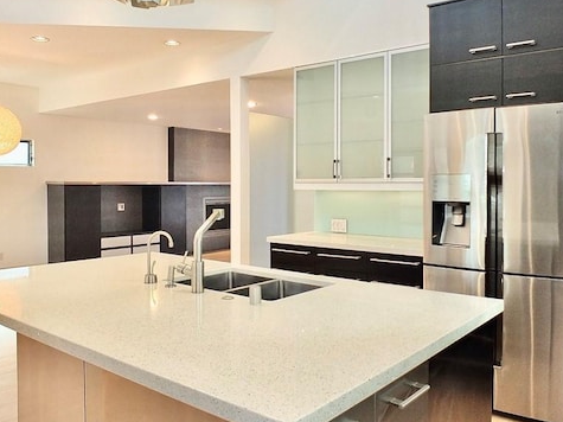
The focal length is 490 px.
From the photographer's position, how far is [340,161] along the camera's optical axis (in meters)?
3.99

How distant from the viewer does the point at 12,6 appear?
4271mm

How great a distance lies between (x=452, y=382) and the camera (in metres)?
1.68

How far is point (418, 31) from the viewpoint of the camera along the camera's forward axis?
357 centimetres

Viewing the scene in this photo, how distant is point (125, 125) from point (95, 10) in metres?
4.27

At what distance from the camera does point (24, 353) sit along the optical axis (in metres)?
2.22

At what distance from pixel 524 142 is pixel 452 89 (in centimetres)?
59

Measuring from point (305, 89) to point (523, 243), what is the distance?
2.29m

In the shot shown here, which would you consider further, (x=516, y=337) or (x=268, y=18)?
(x=268, y=18)

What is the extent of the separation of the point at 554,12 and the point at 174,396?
108 inches

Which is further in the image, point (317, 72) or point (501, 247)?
point (317, 72)

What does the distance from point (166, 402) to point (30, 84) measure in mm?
7089

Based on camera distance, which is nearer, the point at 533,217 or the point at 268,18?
the point at 533,217

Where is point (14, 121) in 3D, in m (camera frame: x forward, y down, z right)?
(5.64, -1.02, -3.01)

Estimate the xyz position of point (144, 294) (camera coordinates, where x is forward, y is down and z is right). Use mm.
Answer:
(2035, 338, -557)

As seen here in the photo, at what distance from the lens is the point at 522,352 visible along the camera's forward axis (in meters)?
2.75

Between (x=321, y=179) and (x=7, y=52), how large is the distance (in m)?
3.79

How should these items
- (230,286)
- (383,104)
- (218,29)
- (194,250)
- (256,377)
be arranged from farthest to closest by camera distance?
(218,29)
(383,104)
(230,286)
(194,250)
(256,377)

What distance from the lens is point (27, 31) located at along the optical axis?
4.55 meters

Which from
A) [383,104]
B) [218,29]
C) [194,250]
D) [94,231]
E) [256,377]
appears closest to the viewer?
[256,377]

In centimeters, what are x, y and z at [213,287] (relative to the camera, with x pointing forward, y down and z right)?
(245, 37, -33)

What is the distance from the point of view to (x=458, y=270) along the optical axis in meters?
2.91

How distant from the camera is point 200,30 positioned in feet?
14.5
